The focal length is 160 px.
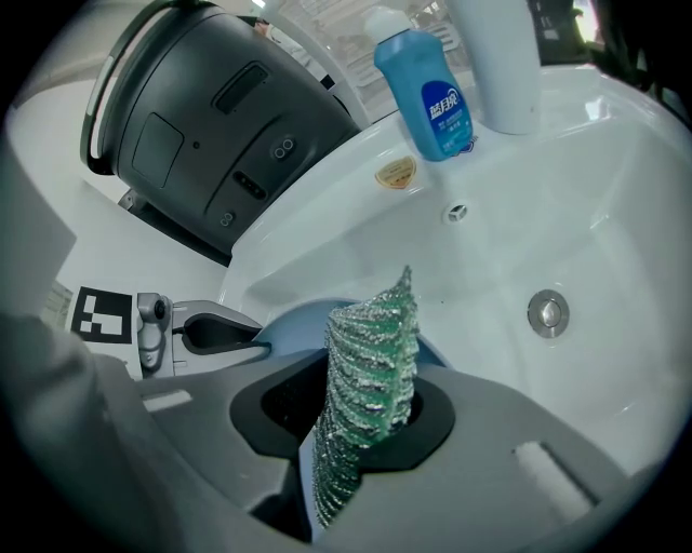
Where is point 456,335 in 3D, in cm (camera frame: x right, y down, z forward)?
(13.0, 7.6, 16.5)

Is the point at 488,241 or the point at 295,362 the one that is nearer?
the point at 295,362

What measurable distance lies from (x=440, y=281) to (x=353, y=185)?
0.471 ft

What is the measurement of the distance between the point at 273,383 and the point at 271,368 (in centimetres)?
1.1

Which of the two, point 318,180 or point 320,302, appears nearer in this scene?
point 320,302

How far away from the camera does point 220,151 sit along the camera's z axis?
0.814 feet

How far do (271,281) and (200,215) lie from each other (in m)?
0.357

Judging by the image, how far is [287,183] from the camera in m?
0.346

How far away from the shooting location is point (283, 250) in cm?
19.6

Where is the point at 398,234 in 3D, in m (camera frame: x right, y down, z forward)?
(0.045, -0.032, 0.139)

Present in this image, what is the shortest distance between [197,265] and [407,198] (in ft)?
1.705

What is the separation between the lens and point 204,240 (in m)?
0.416

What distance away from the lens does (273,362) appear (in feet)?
0.243

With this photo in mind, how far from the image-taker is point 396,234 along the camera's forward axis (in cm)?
13.9

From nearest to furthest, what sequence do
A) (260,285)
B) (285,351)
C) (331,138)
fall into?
1. (285,351)
2. (260,285)
3. (331,138)

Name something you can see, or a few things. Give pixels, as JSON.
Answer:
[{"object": "scrubber", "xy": [373, 368]}]

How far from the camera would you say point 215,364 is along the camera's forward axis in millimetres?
113

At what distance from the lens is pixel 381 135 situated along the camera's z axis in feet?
0.452
